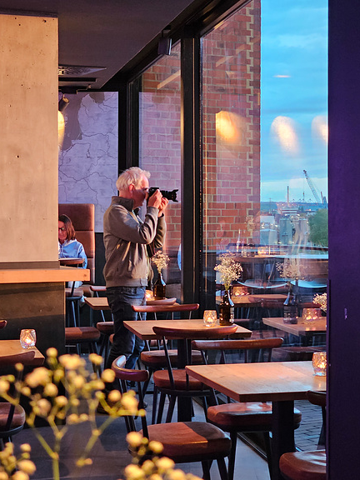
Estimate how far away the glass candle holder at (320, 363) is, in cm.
283.2
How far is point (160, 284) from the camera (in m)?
5.605
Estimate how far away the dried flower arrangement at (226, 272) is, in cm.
496.5
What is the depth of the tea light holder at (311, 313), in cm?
379.3
